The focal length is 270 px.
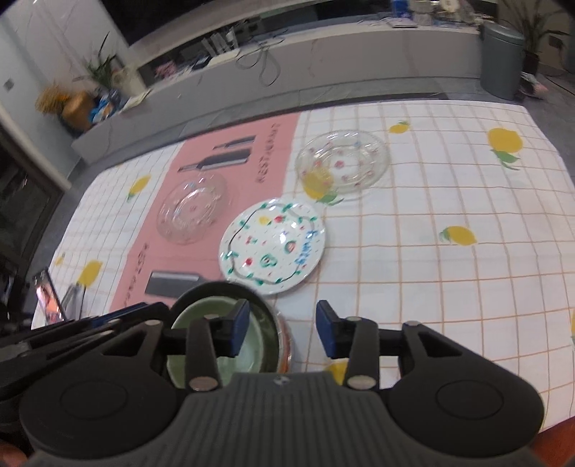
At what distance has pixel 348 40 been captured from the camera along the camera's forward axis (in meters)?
1.090

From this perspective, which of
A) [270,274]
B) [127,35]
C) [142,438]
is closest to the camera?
[142,438]

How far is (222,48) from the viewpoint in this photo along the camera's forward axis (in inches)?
52.24

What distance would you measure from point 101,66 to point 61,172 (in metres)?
1.163

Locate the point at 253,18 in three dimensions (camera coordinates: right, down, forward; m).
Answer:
(-0.180, -1.346, 1.206)

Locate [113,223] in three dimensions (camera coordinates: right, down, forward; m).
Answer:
(-0.401, -0.043, 0.545)

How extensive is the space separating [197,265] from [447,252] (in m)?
0.351

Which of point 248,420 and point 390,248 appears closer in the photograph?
point 248,420

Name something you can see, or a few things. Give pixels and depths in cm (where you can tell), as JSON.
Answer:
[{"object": "green bowl", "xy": [248, 350]}, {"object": "dark bowl", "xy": [268, 320]}, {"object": "white cloth", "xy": [407, 197], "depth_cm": 34.5}, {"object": "stand", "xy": [73, 301], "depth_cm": 44.1}, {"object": "pink strip", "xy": [251, 185], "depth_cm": 45.0}, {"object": "white fruit-patterned plate", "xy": [273, 244], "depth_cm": 36.7}]

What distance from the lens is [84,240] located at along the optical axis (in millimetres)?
563

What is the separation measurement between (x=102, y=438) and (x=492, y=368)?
0.094m

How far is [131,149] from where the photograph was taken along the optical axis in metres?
1.772

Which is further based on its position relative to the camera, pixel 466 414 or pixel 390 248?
pixel 390 248

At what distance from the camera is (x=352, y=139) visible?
0.430 meters

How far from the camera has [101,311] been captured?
1.357 ft

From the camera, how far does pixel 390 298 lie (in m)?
0.285

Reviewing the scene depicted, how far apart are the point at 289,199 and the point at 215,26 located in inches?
63.03

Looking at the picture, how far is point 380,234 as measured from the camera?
33.1 cm
